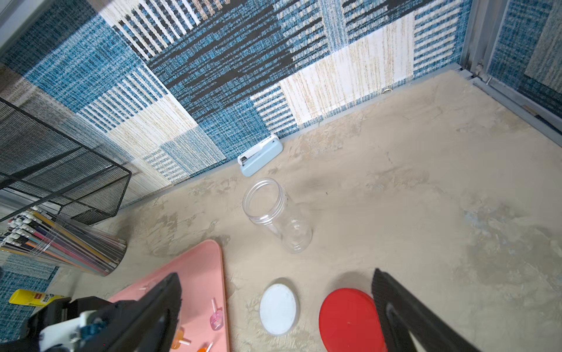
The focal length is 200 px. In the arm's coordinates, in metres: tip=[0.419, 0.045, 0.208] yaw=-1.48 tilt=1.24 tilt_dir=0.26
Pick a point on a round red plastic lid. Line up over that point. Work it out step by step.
Round red plastic lid: pixel (348, 320)
Going straight down, the gripper lands at: (346, 330)
Error right in the image ≈ 0.004 m
Error up in the image ≈ 0.008 m
Image right, in the arm's axes = (cos(yaw), sin(yaw)) = (cos(-1.48), sin(-1.48)) = (0.091, -0.996)
Image up, in the arm's axes = (-sin(yaw), cos(yaw)) = (0.996, 0.091)
Move = error right · image right + error up · image up = 0.004 · (0.091, -0.996) + 0.008 · (0.996, 0.091) = (0.008, -0.003) m
Target = tip + move = (0.419, 0.045) + (0.008, -0.003) = (0.427, 0.042) m
Length of the move = √(0.008² + (-0.003)²) = 0.009 m
Lined up already (within 0.02 m)? 0.009 < 0.02, so yes
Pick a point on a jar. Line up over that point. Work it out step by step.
Jar: pixel (268, 194)
Going straight down, the gripper lands at: (346, 330)
Error right in the image ≈ -0.052 m
Error up in the image ≈ 0.120 m
Image right, in the arm's axes = (cos(yaw), sin(yaw)) = (cos(-1.48), sin(-1.48)) = (0.091, -0.996)
Image up, in the arm's axes = (-sin(yaw), cos(yaw)) = (0.996, 0.091)
Move = error right · image right + error up · image up = -0.052 · (0.091, -0.996) + 0.120 · (0.996, 0.091) = (0.115, 0.063) m
Target = tip + move = (0.419, 0.045) + (0.115, 0.063) = (0.534, 0.108) m
Length of the move = √(0.115² + 0.063²) = 0.131 m
Lined up already (within 0.02 m)? 0.131 ≥ 0.02, so no
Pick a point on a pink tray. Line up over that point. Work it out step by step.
Pink tray: pixel (198, 267)
Going straight down, the gripper lands at: (346, 330)
Error right in the image ≈ -0.253 m
Error up in the image ≈ 0.100 m
Image right, in the arm's axes = (cos(yaw), sin(yaw)) = (cos(-1.48), sin(-1.48)) = (0.091, -0.996)
Image up, in the arm's axes = (-sin(yaw), cos(yaw)) = (0.996, 0.091)
Move = error right · image right + error up · image up = -0.253 · (0.091, -0.996) + 0.100 · (0.996, 0.091) = (0.077, 0.261) m
Target = tip + move = (0.419, 0.045) + (0.077, 0.261) = (0.496, 0.306) m
Length of the move = √(0.077² + 0.261²) = 0.272 m
Lined up already (within 0.02 m)? 0.272 ≥ 0.02, so no
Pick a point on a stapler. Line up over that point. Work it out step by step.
Stapler: pixel (258, 155)
Going straight down, the gripper lands at: (346, 330)
Error right in the image ≈ -0.125 m
Error up in the image ≈ 0.296 m
Image right, in the arm's axes = (cos(yaw), sin(yaw)) = (cos(-1.48), sin(-1.48)) = (0.091, -0.996)
Image up, in the arm's axes = (-sin(yaw), cos(yaw)) = (0.996, 0.091)
Move = error right · image right + error up · image up = -0.125 · (0.091, -0.996) + 0.296 · (0.996, 0.091) = (0.283, 0.151) m
Target = tip + move = (0.419, 0.045) + (0.283, 0.151) = (0.702, 0.196) m
Length of the move = √(0.283² + 0.151²) = 0.321 m
Lined up already (within 0.02 m)? 0.321 ≥ 0.02, so no
